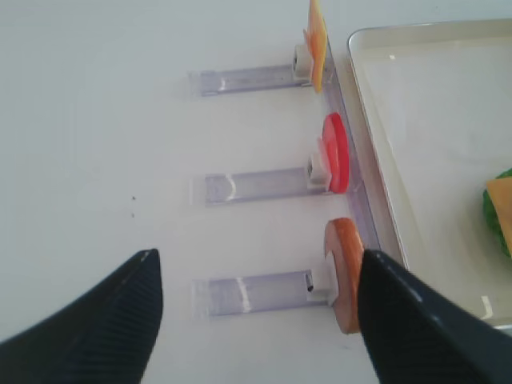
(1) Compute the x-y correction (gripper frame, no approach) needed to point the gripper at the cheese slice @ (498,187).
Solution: Right 225 mm; down 74 mm.
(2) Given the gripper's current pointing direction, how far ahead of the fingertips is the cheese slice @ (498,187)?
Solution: About 231 mm.
